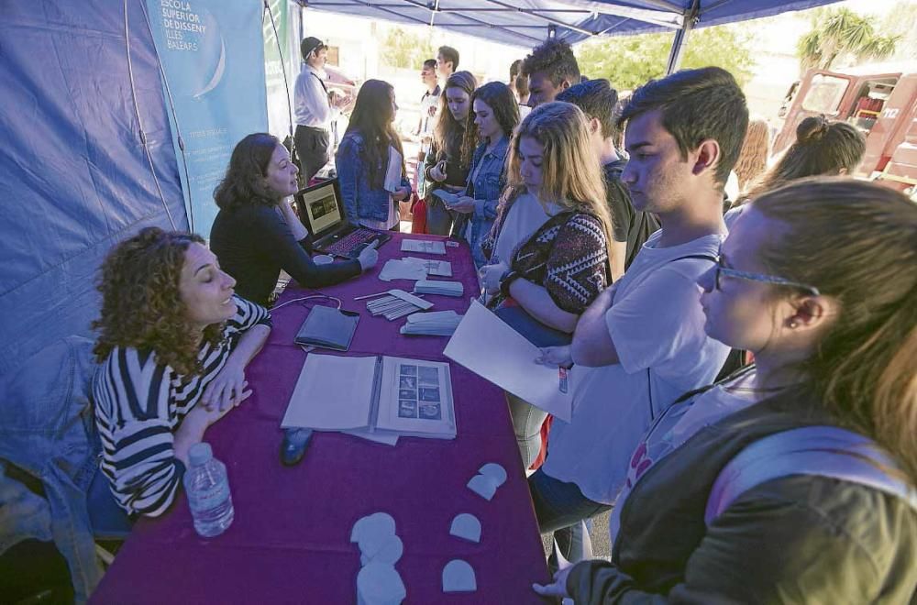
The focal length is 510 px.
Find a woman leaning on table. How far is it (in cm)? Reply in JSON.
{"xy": [548, 240], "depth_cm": 141.5}
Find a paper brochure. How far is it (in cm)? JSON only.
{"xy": [509, 361], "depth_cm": 128.1}
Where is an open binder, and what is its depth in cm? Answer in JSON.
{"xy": [374, 397], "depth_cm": 125.1}
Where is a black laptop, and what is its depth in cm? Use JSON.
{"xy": [333, 222], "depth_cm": 238.9}
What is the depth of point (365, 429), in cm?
115.1
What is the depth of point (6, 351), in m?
1.680
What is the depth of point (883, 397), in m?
0.613
